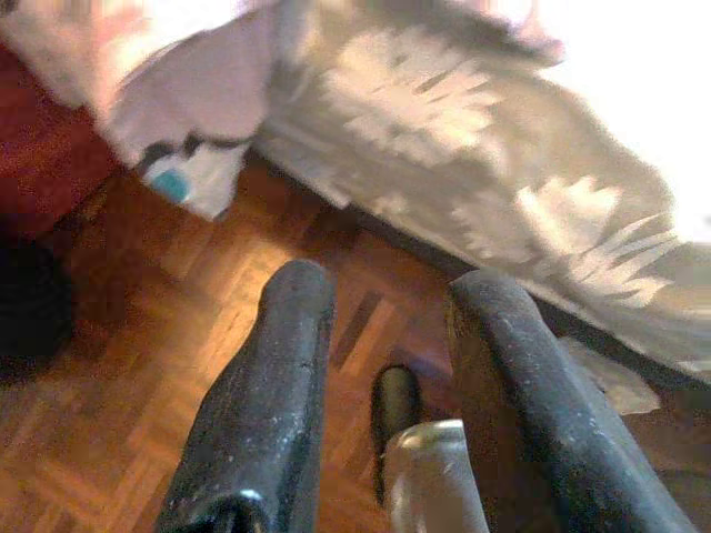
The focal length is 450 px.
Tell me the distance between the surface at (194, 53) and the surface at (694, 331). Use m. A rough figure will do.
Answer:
0.37
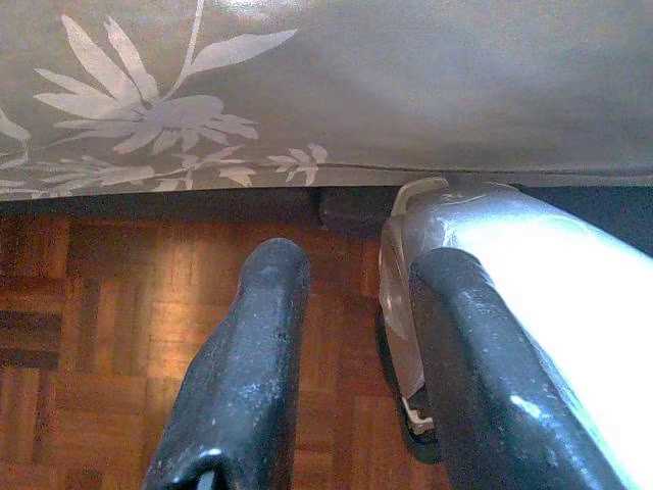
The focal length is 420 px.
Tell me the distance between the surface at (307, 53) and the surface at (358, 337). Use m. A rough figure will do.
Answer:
0.52
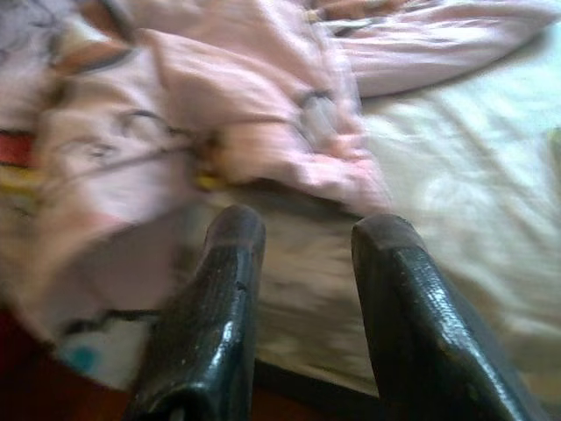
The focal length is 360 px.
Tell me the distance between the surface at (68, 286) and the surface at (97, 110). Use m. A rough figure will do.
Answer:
0.12
